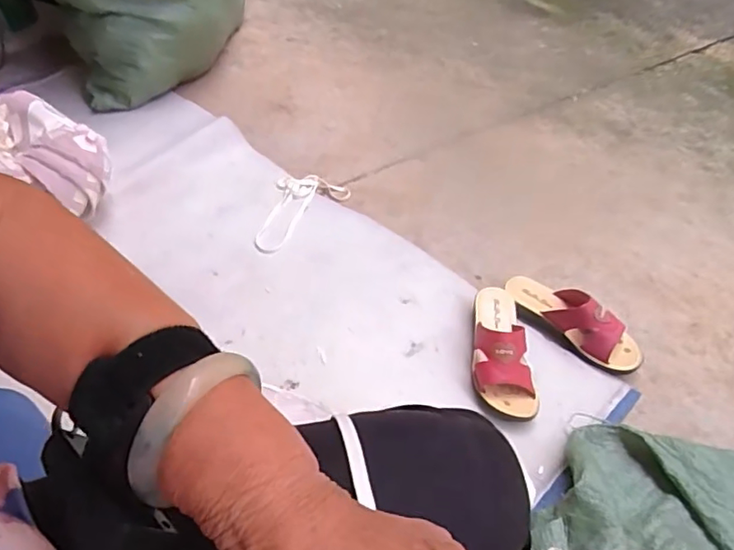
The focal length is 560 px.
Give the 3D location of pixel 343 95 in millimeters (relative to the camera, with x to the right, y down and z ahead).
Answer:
(-63, -460, 1425)

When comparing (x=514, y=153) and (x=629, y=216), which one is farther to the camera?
(x=514, y=153)

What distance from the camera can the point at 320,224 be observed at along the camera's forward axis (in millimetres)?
1090

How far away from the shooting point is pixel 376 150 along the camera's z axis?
1275 mm

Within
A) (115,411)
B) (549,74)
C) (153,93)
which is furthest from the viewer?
(549,74)

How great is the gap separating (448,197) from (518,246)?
0.647 feet

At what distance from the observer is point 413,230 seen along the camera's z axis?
108.3cm

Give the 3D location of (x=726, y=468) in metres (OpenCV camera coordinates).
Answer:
(0.474, 0.257, 0.765)

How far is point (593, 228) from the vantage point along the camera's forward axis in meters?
1.144

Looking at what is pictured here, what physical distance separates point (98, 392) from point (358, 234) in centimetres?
87.0

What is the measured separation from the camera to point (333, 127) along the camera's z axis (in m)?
1.293

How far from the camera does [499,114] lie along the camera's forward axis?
4.706ft

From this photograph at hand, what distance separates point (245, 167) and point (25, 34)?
0.871 m

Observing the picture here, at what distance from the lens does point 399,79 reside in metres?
1.515

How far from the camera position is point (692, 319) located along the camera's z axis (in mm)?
961

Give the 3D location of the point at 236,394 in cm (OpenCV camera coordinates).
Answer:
(-5.1, 4.7, 21.4)

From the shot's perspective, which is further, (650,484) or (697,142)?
(697,142)

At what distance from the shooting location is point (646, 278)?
102.5 centimetres

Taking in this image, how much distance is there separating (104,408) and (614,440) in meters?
0.750

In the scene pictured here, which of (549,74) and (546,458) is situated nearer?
(546,458)

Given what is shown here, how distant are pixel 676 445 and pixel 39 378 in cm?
80.2

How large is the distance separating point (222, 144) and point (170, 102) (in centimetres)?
23.9

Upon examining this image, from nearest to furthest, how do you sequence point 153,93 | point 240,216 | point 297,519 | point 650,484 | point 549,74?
point 297,519
point 650,484
point 240,216
point 153,93
point 549,74
